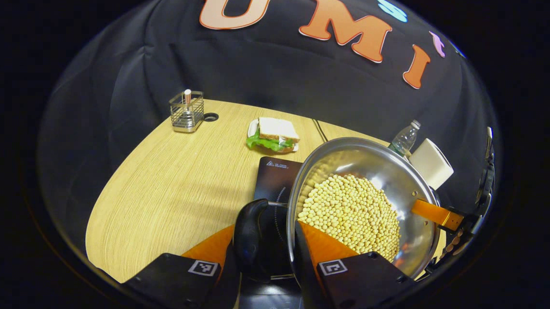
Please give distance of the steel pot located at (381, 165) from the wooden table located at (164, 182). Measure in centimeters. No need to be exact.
Approximately 40 cm.
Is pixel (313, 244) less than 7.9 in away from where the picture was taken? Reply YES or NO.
YES.
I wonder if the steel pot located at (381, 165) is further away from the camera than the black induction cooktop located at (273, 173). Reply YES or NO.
NO.
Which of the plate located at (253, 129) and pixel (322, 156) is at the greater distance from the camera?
The plate located at (253, 129).
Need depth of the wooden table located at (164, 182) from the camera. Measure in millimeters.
Approximately 251 mm.
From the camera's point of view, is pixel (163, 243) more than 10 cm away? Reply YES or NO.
YES.
